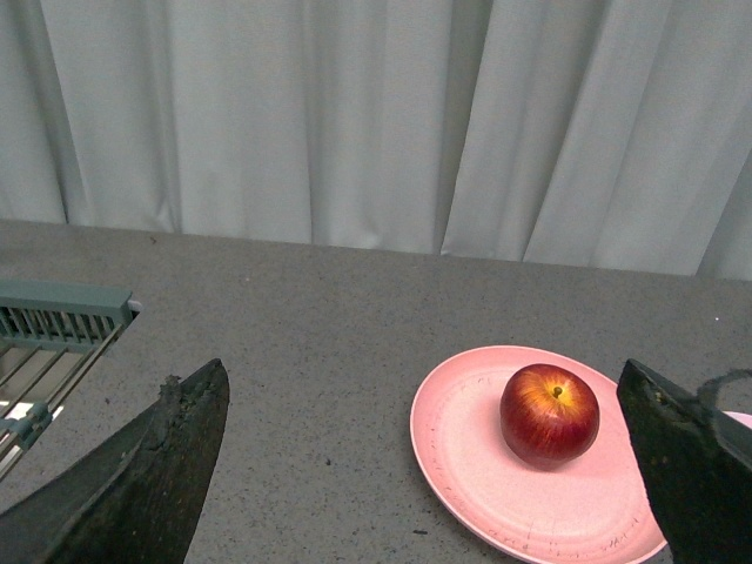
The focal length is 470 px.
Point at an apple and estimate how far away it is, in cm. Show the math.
Location: (549, 410)
Opposite edges: (526, 460), (570, 372)
Size in the image = √((570 − 526)² + (460 − 372)²) = 98 px
Physical size ≈ 8.3 cm
Distance = focal length × physical size / size in the image = 470 × 8.3 / 98 = 39.8 cm
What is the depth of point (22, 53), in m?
0.636
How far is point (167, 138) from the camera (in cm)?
68.7
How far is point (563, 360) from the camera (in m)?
0.492
